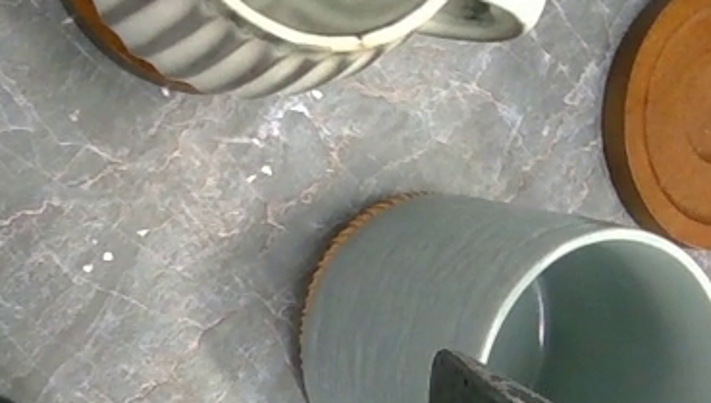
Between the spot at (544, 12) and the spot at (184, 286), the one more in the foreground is the spot at (184, 286).
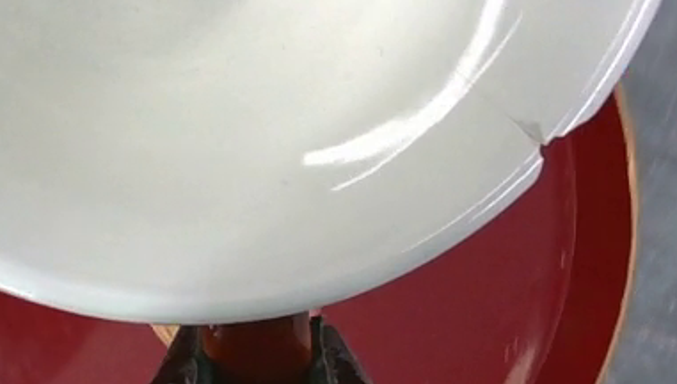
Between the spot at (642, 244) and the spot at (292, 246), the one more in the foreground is the spot at (292, 246).
